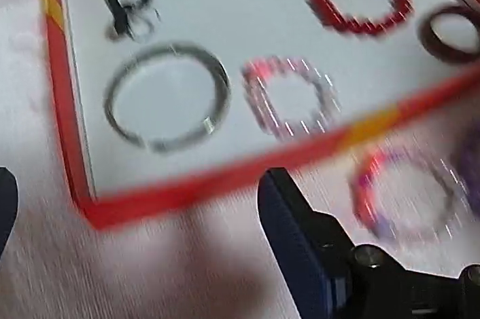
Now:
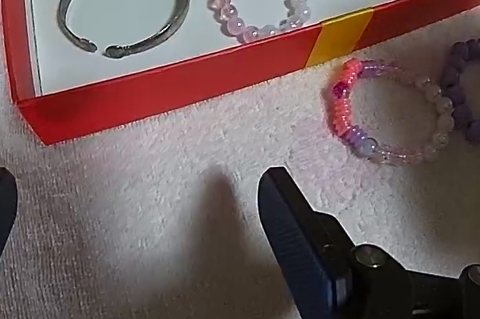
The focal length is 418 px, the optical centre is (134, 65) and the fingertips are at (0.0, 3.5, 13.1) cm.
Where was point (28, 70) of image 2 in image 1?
[81, 164]
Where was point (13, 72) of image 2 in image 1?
[69, 168]
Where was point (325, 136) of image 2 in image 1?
[350, 221]
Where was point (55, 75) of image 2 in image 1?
[107, 170]
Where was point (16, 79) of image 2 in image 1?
[73, 175]
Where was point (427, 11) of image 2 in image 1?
[447, 96]
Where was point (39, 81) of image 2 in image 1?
[91, 175]
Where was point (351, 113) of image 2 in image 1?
[374, 200]
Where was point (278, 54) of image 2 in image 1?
[310, 147]
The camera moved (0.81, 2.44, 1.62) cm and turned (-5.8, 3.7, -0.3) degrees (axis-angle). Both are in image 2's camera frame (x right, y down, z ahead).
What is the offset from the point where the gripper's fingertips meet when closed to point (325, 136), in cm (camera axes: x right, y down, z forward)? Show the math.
In image 1: (350, 221)
Lens distortion: too large to triangulate
Estimated depth ≈ 14.6 cm
Right of the camera ≈ 7.3 cm
Down from the camera ≈ 2.7 cm
From the fingertips = (right, down, depth) − fingertips = (7.3, 2.7, 14.6) − (0.0, 3.5, 13.1) = (7.3, -0.8, 1.5) cm
Between the fingers? no
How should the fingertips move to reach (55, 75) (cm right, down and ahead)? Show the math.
In image 1: (107, 170)
Lens distortion: small
Without the rotation = (107, 170) rotated by (5.8, -3.7, 0.3) degrees = (80, 126)
Disparity in y = 126 − 75 = 51 px
Pixels from centre = 126 − 65 = 61 px
Depth = (focal length × move down − pixels from centre × move ahead) / disparity = (418 × 2.44 − 61 × 1.62) / 51 = (1019.92 − 98.82) / 51 = 921.1 / 51 = 18.1 cm
Right of the camera = (x − centre x) × depth / focal length = (55 − 134) × 18.1 / 418 = -3.4 cm
Down from the camera = (y − centre y) × depth / focal length = (75 − 65) × 18.1 / 418 = 0.4 cm
From the fingertips = (right, down, depth) − fingertips = (-3.4, 0.4, 18.1) − (0.0, 3.5, 13.1) = (-3.4, -3.1, 5.0) cm
Between the fingers? no
